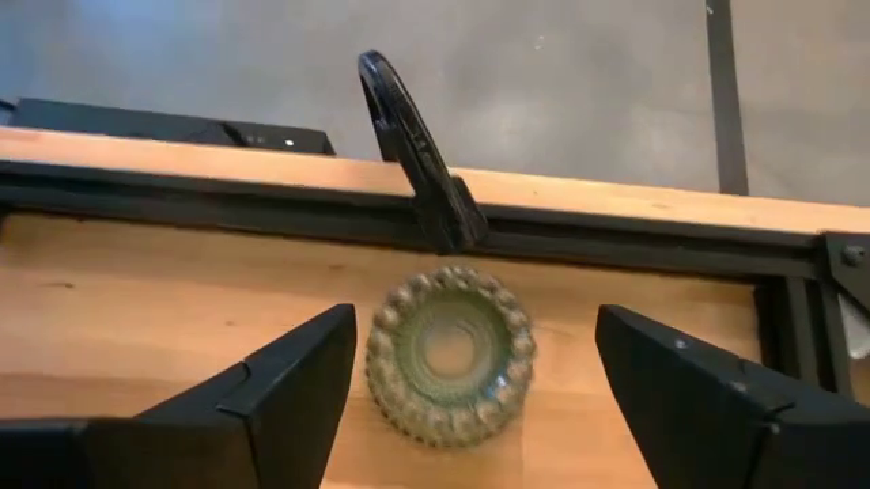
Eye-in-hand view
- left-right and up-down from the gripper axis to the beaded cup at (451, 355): left 0.7 cm, down 5.0 cm
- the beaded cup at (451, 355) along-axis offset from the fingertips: 5.9 cm
